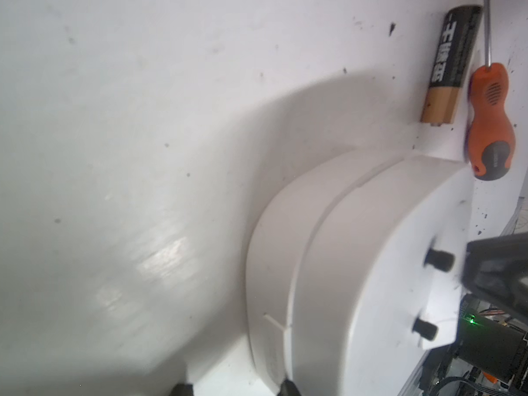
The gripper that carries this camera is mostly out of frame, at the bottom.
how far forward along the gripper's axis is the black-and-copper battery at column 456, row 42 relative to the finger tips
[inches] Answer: 4 in.
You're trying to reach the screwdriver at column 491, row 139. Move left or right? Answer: Right.
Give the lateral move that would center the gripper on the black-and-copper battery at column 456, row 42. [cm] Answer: Right 10 cm.
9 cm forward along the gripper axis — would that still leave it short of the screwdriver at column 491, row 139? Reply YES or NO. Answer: YES.
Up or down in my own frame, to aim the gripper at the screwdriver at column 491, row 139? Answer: Up.
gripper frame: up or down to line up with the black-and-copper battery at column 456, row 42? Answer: Up.
